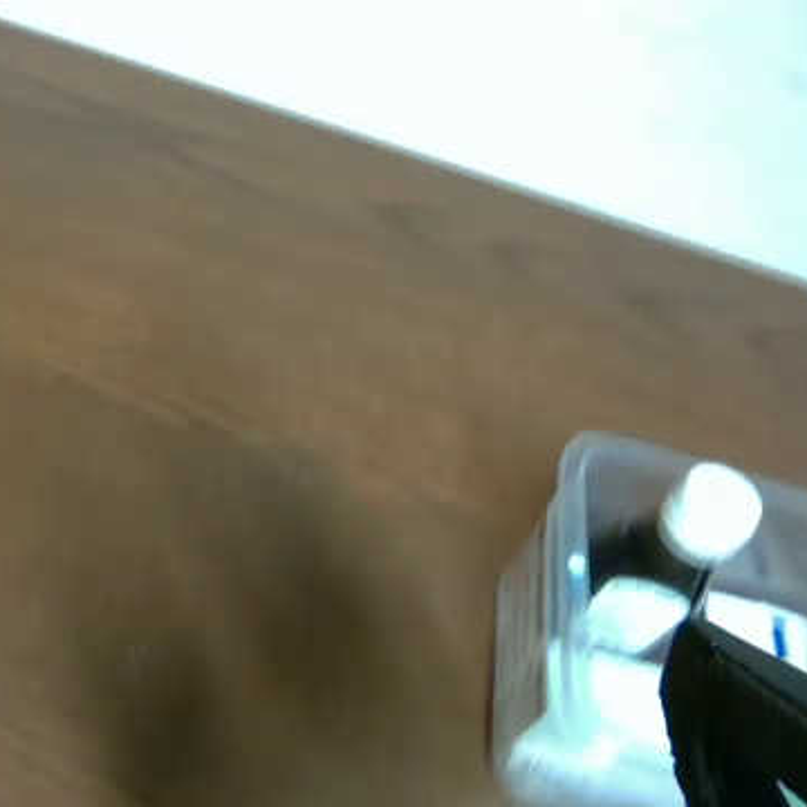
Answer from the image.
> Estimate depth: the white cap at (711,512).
Somewhere near 271mm.
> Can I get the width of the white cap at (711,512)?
Probably around 40mm.
